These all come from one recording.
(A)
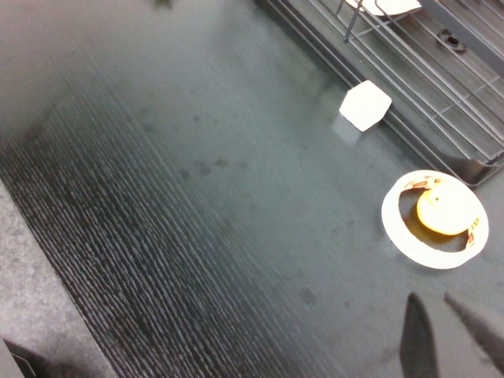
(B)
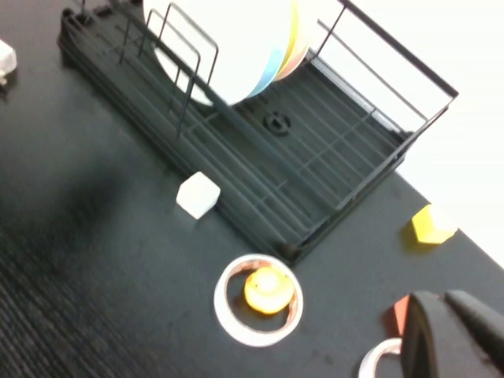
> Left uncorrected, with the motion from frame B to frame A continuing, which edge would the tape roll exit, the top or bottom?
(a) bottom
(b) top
(b) top
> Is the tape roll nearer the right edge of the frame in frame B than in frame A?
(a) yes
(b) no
(b) no
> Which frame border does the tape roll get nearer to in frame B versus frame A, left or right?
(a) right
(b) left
(b) left
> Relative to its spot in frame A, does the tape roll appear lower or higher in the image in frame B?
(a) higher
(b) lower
(b) lower
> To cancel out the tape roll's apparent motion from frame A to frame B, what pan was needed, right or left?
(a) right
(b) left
(b) left
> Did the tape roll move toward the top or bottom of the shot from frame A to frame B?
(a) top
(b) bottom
(b) bottom
